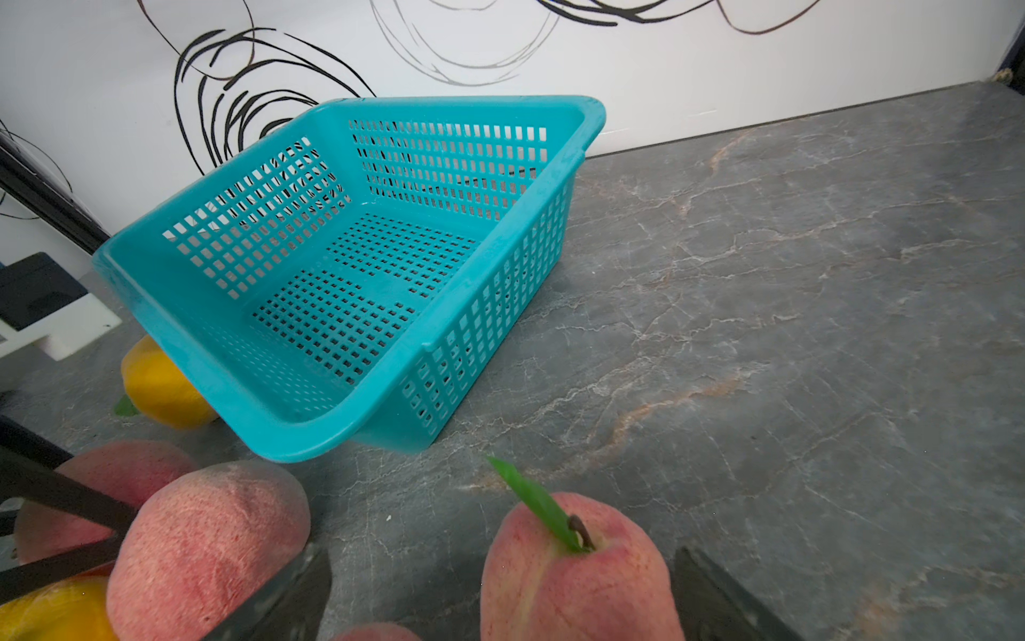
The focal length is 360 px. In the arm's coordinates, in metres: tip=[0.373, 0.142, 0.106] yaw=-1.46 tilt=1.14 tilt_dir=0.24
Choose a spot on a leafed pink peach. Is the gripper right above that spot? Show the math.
Leafed pink peach: at (577, 578)
Where the gripper would land: (536, 546)
Gap right in the picture ≈ 0.014 m
Gap up in the picture ≈ -0.010 m
Picture right, in the arm's axes = (cos(yaw), sin(yaw)) = (cos(-1.46), sin(-1.46)) = (0.111, -0.994)
Picture up, in the arm's axes = (-sin(yaw), cos(yaw)) = (0.994, 0.111)
Move = gap right × picture right + gap up × picture up = 0.014 × (0.111, -0.994) + (-0.010) × (0.994, 0.111) = (-0.008, -0.015) m
Target = tip + move = (0.373, 0.142) + (-0.008, -0.015) = (0.365, 0.127) m
Distance to move = √((-0.008)² + (-0.015)²) = 0.017 m
Lined up (within 0.02 m)? 0.017 < 0.02, so yes
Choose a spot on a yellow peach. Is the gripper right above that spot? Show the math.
Yellow peach: at (161, 388)
Where the gripper would land: (536, 546)
Gap right in the picture ≈ -0.265 m
Gap up in the picture ≈ 0.098 m
Picture right, in the arm's axes = (cos(yaw), sin(yaw)) = (cos(-1.46), sin(-1.46)) = (0.111, -0.994)
Picture up, in the arm's axes = (-sin(yaw), cos(yaw)) = (0.994, 0.111)
Move = gap right × picture right + gap up × picture up = -0.265 × (0.111, -0.994) + 0.098 × (0.994, 0.111) = (0.068, 0.274) m
Target = tip + move = (0.373, 0.142) + (0.068, 0.274) = (0.441, 0.416) m
Distance to move = √(0.068² + 0.274²) = 0.282 m
Lined up (within 0.02 m)? 0.282 ≥ 0.02, so no
